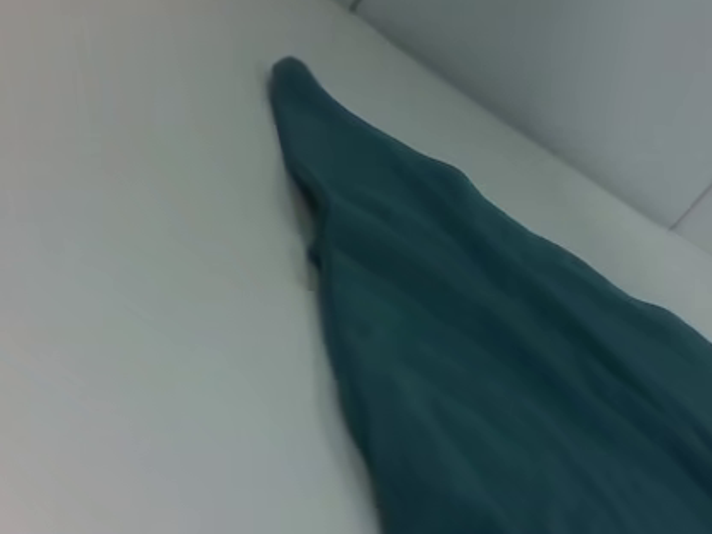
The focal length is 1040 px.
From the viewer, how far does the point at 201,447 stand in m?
0.280

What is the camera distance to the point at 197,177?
43.0cm

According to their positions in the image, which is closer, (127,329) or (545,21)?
(127,329)

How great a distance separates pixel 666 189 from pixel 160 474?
878mm

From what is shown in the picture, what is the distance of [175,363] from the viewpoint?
30.5cm

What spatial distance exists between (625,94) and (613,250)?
0.781 ft

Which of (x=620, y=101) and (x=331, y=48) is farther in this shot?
(x=620, y=101)

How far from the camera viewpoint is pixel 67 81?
42.8cm

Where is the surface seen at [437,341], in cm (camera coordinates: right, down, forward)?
(3.4, 3.1, 43.8)

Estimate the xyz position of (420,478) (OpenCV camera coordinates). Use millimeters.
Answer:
(21, 68, 332)

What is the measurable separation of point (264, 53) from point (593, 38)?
0.431 meters

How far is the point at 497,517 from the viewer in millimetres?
328

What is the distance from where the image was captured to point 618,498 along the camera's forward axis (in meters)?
0.424

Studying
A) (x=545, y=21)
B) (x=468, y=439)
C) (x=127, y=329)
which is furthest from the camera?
(x=545, y=21)

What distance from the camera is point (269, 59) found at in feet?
2.145

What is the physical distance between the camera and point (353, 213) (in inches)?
18.89

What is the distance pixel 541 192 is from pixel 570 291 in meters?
0.209

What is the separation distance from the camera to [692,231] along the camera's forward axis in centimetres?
107.4

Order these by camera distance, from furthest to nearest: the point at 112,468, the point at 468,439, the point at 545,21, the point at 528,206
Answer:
1. the point at 545,21
2. the point at 528,206
3. the point at 468,439
4. the point at 112,468

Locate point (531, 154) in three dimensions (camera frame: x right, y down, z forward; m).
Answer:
(0.155, -0.099, 0.943)

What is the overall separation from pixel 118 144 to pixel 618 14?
2.216 feet

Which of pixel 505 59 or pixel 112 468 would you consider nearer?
pixel 112 468

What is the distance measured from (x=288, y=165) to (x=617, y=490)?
0.215m
